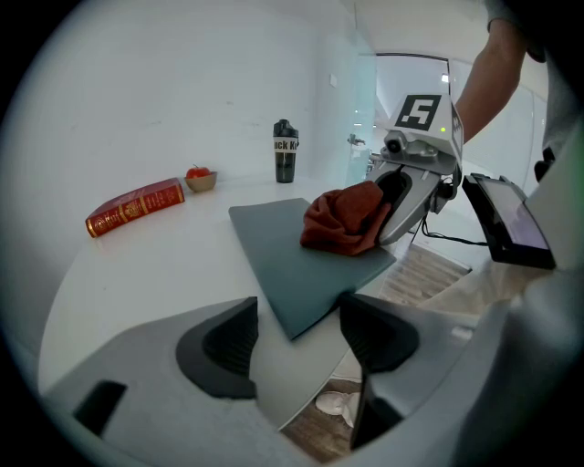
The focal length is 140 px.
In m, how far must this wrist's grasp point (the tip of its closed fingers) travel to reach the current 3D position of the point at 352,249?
0.068

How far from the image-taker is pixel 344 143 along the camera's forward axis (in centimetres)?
101.2

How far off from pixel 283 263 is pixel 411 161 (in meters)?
0.192

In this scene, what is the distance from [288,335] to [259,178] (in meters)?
0.587

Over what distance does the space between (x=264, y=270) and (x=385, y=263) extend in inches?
4.62

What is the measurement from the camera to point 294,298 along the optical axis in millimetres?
98

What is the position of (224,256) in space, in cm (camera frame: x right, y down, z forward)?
(-8.6, 3.0, 15.7)

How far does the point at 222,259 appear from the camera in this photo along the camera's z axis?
153mm

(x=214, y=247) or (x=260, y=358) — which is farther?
(x=214, y=247)

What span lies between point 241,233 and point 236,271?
0.146ft

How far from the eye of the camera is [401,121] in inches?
4.67

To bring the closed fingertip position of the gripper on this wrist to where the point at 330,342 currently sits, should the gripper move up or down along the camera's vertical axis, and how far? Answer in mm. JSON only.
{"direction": "down", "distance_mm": 30}

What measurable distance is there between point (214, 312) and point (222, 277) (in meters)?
0.085

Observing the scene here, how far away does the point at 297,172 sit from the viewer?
2.633ft

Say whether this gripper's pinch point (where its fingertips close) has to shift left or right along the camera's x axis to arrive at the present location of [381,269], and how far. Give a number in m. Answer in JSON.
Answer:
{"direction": "right", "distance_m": 0.077}

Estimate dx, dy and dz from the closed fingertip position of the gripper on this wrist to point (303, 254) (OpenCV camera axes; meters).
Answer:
(0.001, -0.033, 0.016)

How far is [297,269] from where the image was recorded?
0.115 m

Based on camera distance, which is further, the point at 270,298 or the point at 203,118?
the point at 203,118

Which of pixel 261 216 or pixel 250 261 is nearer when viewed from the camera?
pixel 250 261

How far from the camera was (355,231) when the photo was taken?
13.8 centimetres

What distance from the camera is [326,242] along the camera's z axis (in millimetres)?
137

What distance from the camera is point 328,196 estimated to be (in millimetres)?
160

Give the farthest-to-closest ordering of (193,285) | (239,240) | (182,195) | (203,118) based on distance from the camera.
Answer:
(203,118), (182,195), (239,240), (193,285)

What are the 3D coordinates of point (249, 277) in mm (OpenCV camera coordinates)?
(-44, 45, 130)

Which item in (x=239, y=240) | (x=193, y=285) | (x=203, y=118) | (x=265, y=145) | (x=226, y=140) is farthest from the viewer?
(x=265, y=145)

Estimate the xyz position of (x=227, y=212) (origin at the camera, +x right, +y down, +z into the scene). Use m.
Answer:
(-0.138, -0.042, 0.267)

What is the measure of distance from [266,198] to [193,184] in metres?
0.243
